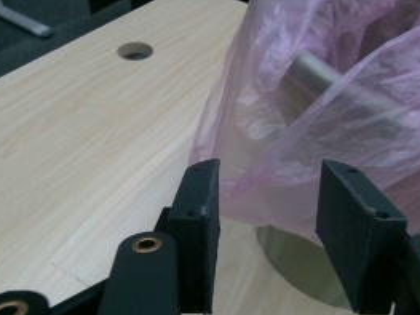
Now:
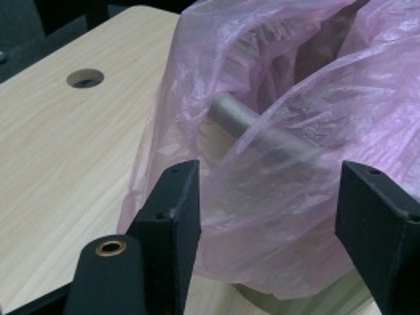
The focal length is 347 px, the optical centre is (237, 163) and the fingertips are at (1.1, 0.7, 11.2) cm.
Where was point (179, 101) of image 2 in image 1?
[263, 54]
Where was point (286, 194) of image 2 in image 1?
[369, 149]
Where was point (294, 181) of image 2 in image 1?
[378, 137]
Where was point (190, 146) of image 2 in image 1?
[270, 98]
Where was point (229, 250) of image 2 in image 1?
[302, 201]
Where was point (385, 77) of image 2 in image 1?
out of view
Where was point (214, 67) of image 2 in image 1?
[303, 23]
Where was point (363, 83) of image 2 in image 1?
out of view
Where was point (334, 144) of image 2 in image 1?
out of view
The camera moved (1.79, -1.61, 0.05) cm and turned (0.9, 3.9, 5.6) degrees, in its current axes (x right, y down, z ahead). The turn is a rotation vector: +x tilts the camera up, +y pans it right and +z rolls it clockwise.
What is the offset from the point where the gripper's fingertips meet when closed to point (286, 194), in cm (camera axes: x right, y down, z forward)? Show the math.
In image 1: (369, 149)
Lens distortion: small
With the camera's turn undone = (369, 149) rotated by (-0.9, -3.9, -5.6) degrees = (341, 143)
Disparity in x = 341 - 286 = 55 px
Pixels from centre = 341 - 237 = 104 px
Depth = (focal length * move right - pixels from centre * move ahead) / disparity = (347 * 1.79 - 104 * 0.05) / 55 = (621.13 - 5.2) / 55 = 615.93 / 55 = 11.2 cm
Right of the camera = (x - centre x) * depth / focal length = (286 - 237) * 11.2 / 347 = 1.6 cm
Down from the camera = (y - centre y) * depth / focal length = (194 - 163) * 11.2 / 347 = 1.0 cm
From the fingertips = (right, down, depth) - fingertips = (1.6, 1.0, 11.2) - (1.1, 0.7, 11.2) = (0.5, 0.3, 0.0) cm
If I closed now, would that point be between the fingertips? yes
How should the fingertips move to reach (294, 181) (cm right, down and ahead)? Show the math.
In image 1: (378, 137)
Lens distortion: small
With the camera's turn undone = (378, 137) rotated by (-0.9, -3.9, -5.6) degrees = (348, 131)
Disparity in x = 348 - 294 = 54 px
Pixels from centre = 348 - 237 = 111 px
Depth = (focal length * move right - pixels from centre * move ahead) / disparity = (347 * 1.79 - 111 * 0.05) / 54 = (621.13 - 5.55) / 54 = 615.58 / 54 = 11.4 cm
Right of the camera = (x - centre x) * depth / focal length = (294 - 237) * 11.4 / 347 = 1.9 cm
Down from the camera = (y - centre y) * depth / focal length = (181 - 163) * 11.4 / 347 = 0.6 cm
From the fingertips = (right, down, depth) - fingertips = (1.9, 0.6, 11.4) - (1.1, 0.7, 11.2) = (0.8, -0.1, 0.2) cm
If I closed now, would that point be between the fingertips? yes
